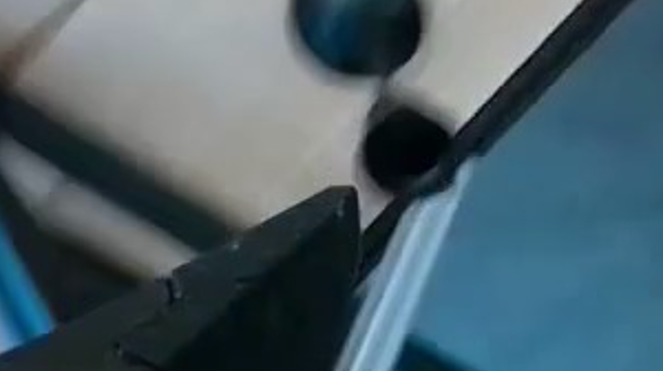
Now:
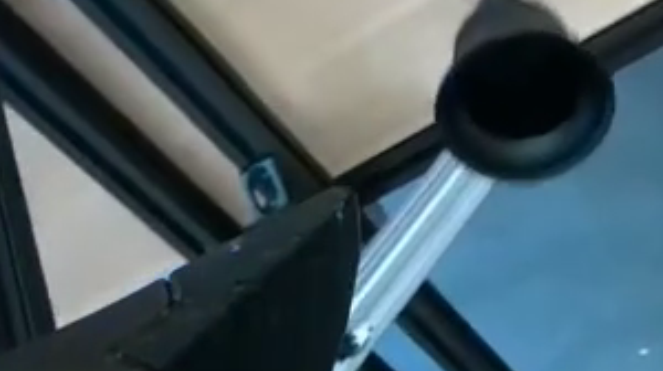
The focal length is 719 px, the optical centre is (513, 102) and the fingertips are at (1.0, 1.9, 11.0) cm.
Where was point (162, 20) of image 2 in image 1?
[154, 192]
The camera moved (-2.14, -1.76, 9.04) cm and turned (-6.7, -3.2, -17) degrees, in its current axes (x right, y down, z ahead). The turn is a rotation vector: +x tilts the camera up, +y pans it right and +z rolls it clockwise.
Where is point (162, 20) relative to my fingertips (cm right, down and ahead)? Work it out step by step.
In image 1: (154, 192)
Lens distortion: small
Without the rotation = (154, 192) rotated by (6.7, 3.2, 17) degrees = (204, 7)
Disparity in x = 204 - 162 = 42 px
Pixels from centre = 204 - 513 = -309 px
Depth = (focal length × move right - pixels from centre × move ahead) / disparity = (719 × (-2.14) - (-309) × 9.04) / 42 = (-1538.66 - (-2793.36)) / 42 = 1254.7 / 42 = 29.9 cm
Right of the camera ≈ -14.7 cm
Down from the camera ≈ -3.4 cm
From the fingertips = (right, down, depth) - fingertips = (-14.7, -3.4, 29.9) - (1.0, 1.9, 11.0) = (-15.7, -5.3, 18.9) cm
Is that point where the fingertips would close? no
